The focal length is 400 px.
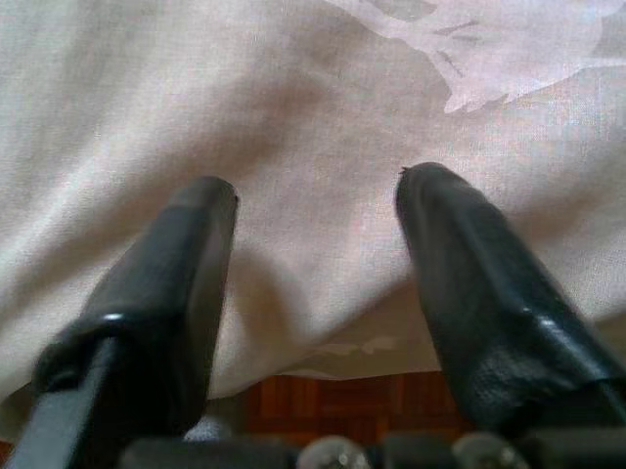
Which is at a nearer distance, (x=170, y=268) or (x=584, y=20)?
(x=170, y=268)

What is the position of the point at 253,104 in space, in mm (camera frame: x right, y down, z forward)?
(-16, -34, 106)

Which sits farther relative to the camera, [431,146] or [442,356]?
[431,146]

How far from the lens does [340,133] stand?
0.378 ft

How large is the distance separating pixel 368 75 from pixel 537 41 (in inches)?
2.01

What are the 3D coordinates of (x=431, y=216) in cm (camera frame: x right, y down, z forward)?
(2.7, -0.3, 8.9)

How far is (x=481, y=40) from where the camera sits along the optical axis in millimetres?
116

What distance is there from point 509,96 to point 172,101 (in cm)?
9.6

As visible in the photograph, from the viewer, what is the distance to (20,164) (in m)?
0.104

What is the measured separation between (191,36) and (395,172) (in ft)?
0.223

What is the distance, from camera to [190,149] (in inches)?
4.14

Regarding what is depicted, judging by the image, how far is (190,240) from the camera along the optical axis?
6.6 cm

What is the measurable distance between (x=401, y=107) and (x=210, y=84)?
55 millimetres

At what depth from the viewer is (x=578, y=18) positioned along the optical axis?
0.114m

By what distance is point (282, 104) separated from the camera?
0.358 ft

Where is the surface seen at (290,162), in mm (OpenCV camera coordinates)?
(-6, -19, 113)

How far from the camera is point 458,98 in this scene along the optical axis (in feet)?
0.385

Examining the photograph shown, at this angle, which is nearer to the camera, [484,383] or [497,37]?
[484,383]

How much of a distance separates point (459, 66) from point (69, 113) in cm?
11.0

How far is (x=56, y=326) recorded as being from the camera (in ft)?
0.368
